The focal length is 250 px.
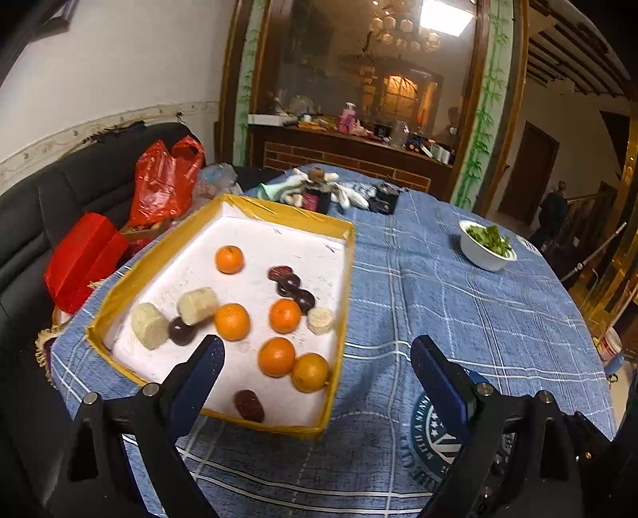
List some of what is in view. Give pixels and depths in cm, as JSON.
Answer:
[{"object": "counter", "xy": [457, 318], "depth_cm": 29.6}, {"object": "tray", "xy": [119, 303], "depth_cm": 19.2}]

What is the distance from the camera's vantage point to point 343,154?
47.18 inches

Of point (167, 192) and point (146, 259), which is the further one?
point (167, 192)

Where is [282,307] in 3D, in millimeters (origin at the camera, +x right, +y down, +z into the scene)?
(-34, 37, 231)

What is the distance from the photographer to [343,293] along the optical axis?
0.285 meters

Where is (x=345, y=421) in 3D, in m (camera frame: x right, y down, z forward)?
(0.022, 0.124, 0.169)

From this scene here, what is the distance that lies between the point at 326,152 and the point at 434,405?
1.326 metres

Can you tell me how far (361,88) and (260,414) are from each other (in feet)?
5.093

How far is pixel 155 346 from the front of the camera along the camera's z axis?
186 millimetres

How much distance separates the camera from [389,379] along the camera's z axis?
198 mm

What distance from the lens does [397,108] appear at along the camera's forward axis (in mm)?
1141

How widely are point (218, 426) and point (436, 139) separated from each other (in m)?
1.526

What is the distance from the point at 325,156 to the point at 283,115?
0.368 meters

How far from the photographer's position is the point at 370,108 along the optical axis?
1192 mm

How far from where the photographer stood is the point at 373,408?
6.89 inches

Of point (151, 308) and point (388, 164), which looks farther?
point (388, 164)

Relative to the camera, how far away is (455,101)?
0.991 metres

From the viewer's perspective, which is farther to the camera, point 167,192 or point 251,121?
point 251,121
